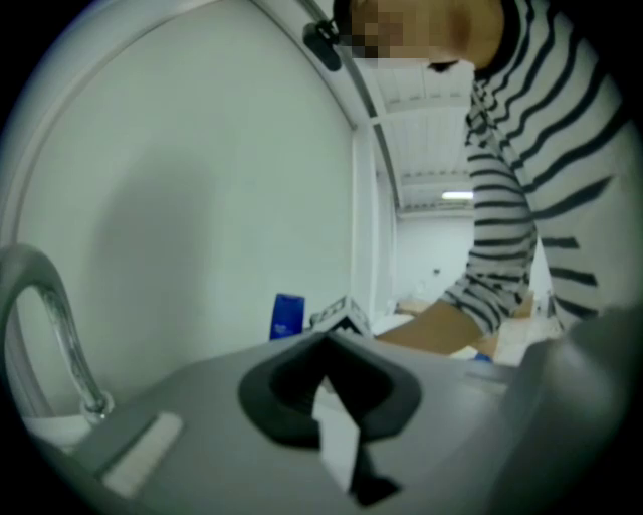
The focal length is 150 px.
<question>Where in the image do you see the blue bottle, and how far from the camera (in centimetres)? Answer in JSON.</question>
<answer>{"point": [287, 314], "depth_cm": 24}</answer>
<question>The point at (x=410, y=245) — depth? (Unit: centimetres) No need to be exact. Answer in JSON.</question>
<answer>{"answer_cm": 355}</answer>
<question>Tell me the distance from the viewpoint to the point at (x=203, y=233). (Unit: centimetres) No need to be exact. Answer in JSON.</question>
<answer>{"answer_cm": 31}</answer>
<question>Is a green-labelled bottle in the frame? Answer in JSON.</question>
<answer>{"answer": false}</answer>
